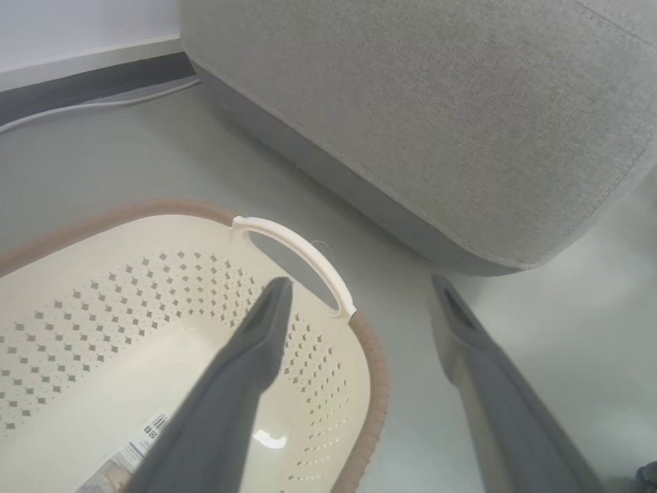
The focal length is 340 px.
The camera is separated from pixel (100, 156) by 18 inches.
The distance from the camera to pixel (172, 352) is 12 inches.
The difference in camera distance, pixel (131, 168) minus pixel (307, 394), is 7 inches.
